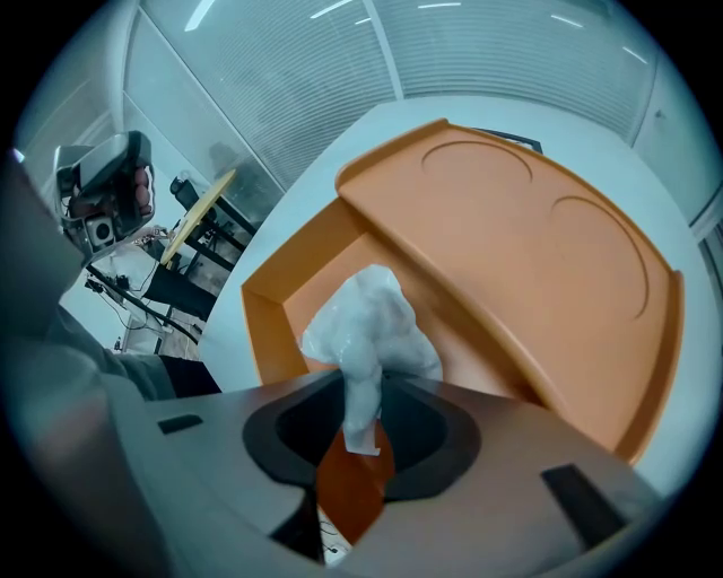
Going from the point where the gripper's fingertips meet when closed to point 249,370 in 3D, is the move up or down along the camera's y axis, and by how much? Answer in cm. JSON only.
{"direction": "down", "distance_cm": 4.6}

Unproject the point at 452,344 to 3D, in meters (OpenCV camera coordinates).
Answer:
(0.068, 0.042, 0.116)

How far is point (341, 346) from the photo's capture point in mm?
100

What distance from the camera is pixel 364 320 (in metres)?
0.104

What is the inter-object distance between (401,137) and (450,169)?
63 mm

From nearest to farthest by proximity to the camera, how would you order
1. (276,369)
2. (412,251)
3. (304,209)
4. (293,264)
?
(412,251), (276,369), (293,264), (304,209)

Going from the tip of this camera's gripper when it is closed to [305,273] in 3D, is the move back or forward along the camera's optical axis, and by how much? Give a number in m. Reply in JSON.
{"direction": "forward", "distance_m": 0.075}

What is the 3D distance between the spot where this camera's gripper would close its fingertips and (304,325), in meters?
0.080

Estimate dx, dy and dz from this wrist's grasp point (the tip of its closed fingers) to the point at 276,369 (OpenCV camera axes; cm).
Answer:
(-5.6, 0.7, 0.6)

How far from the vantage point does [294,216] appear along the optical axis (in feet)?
0.904

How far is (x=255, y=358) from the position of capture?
103 mm

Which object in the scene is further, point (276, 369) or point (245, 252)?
point (245, 252)

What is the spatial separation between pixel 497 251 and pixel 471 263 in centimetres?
1.7

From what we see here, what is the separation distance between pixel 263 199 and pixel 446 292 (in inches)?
78.86

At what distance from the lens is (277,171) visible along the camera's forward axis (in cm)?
110.2

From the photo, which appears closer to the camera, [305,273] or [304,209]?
[305,273]

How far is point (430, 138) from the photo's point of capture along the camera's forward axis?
0.422ft

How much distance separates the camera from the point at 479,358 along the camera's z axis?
103 millimetres

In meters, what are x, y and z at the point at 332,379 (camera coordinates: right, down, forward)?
(-0.016, 0.051, 0.087)

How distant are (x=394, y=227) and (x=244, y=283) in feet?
0.480

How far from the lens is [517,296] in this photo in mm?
62

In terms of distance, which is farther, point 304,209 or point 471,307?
point 304,209

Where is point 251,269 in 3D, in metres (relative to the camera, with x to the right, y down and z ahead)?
(-0.182, -0.032, 0.253)

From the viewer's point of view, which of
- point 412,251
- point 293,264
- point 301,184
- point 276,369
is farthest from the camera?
point 301,184

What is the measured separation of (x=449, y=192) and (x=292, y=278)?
16.2 cm

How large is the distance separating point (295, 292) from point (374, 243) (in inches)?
4.14

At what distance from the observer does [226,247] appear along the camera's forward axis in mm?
2120
